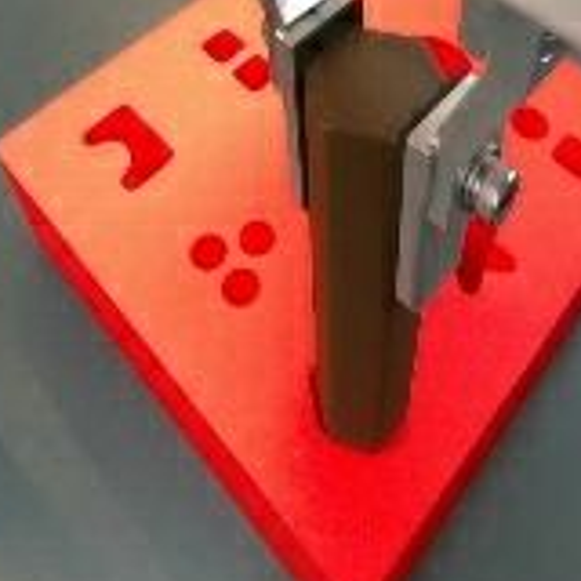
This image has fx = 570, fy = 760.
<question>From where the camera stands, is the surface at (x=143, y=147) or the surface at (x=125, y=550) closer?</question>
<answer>The surface at (x=125, y=550).</answer>
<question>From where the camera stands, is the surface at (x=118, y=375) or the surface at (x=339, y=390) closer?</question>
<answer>The surface at (x=339, y=390).</answer>
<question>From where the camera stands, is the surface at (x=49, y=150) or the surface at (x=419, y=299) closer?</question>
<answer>The surface at (x=419, y=299).</answer>
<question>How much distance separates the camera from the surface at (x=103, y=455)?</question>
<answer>250 mm.</answer>
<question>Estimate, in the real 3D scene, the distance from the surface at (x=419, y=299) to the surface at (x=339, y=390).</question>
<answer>46 mm.</answer>
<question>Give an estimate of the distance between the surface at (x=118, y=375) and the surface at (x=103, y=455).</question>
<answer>30 mm.</answer>
